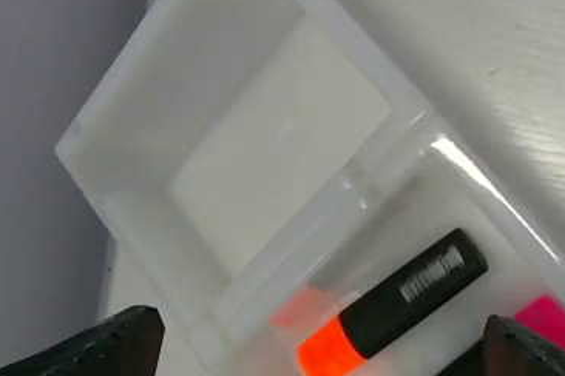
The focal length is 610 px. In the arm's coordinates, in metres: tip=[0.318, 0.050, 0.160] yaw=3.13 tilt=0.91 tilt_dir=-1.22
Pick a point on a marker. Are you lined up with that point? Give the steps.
Marker: at (443, 268)
Spot straight below the gripper: (454, 284)
Offset right in the image ~ -0.005 m
Offset up in the image ~ 0.006 m
Image right, in the arm's axes = (cos(yaw), sin(yaw)) = (cos(3.13), sin(3.13)) = (-1.000, 0.012)
Image up, in the arm's axes = (-sin(yaw), cos(yaw)) = (-0.012, -1.000)
Move = offset right * image right + offset up * image up = -0.005 * (-1.000, 0.012) + 0.006 * (-0.012, -1.000) = (0.005, -0.006) m
Target = tip + move = (0.318, 0.050) + (0.005, -0.006) = (0.323, 0.044) m
Length of the move = sqrt(0.005**2 + (-0.006)**2) = 0.008 m
Lined up (within 0.02 m)? 0.008 < 0.02, so yes
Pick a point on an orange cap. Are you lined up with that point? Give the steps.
Orange cap: at (328, 356)
Spot straight below the gripper: (454, 284)
Offset right in the image ~ -0.064 m
Offset up in the image ~ -0.040 m
Image right, in the arm's axes = (cos(yaw), sin(yaw)) = (cos(3.13), sin(3.13)) = (-1.000, 0.012)
Image up, in the arm's axes = (-sin(yaw), cos(yaw)) = (-0.012, -1.000)
Move = offset right * image right + offset up * image up = -0.064 * (-1.000, 0.012) + (-0.040) * (-0.012, -1.000) = (0.064, 0.039) m
Target = tip + move = (0.318, 0.050) + (0.064, 0.039) = (0.382, 0.089) m
Length of the move = sqrt(0.064**2 + 0.039**2) = 0.075 m
Lined up (within 0.02 m)? 0.075 >= 0.02, so no
